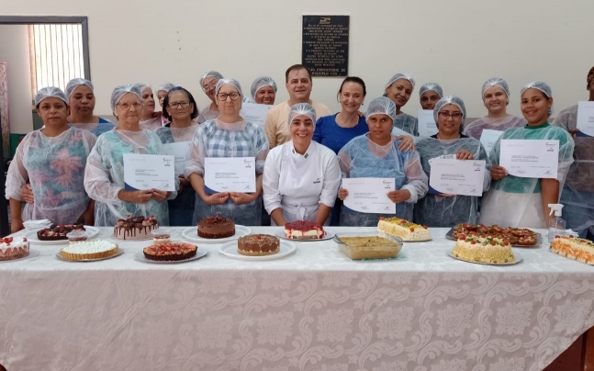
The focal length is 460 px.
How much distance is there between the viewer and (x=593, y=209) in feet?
13.0

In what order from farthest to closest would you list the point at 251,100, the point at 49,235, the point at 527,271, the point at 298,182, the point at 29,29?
the point at 29,29
the point at 251,100
the point at 298,182
the point at 49,235
the point at 527,271

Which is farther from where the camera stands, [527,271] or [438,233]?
[438,233]

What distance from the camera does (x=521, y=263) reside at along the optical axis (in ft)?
7.99

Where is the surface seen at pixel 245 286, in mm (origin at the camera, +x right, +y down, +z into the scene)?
(-258, 509, 2301)

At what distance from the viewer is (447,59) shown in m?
5.68

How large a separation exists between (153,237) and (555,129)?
116 inches

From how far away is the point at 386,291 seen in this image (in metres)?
2.30

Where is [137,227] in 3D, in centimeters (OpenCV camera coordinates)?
(-99, 26, 287)

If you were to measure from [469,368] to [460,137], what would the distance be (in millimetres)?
1940

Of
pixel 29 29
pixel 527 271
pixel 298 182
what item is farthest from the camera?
pixel 29 29

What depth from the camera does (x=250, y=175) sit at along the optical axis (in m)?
3.37

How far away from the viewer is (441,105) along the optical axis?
12.0 feet

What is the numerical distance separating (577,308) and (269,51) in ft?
14.5

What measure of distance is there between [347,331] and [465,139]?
199 cm

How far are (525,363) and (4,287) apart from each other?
2.68 metres

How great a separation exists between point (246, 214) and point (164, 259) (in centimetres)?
120

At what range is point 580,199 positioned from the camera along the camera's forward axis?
155 inches

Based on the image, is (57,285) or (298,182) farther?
(298,182)

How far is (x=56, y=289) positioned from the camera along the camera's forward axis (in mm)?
2314

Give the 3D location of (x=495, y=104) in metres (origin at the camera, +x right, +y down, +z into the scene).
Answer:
(1.80, -0.74, 4.16)

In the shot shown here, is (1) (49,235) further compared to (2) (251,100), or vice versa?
(2) (251,100)

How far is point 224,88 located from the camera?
3.57 m
